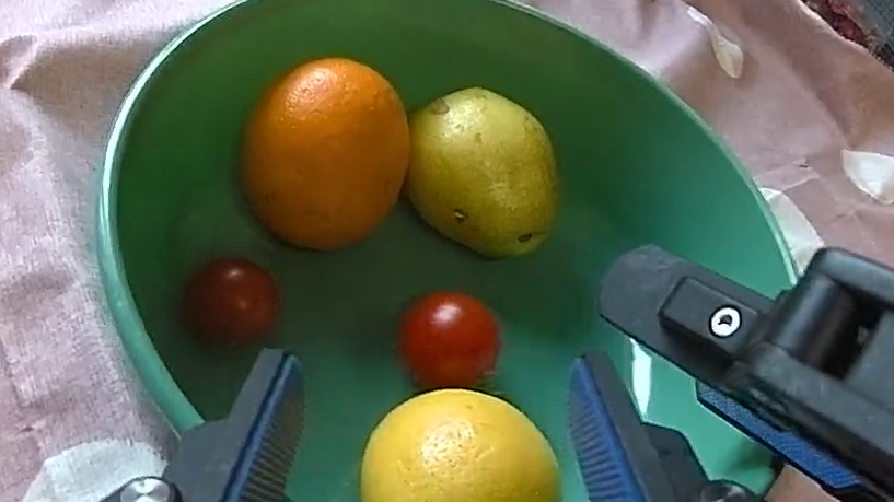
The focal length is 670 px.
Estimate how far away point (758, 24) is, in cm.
54.3
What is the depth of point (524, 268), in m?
0.256
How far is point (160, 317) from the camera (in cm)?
17.2
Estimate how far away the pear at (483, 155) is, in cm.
23.7
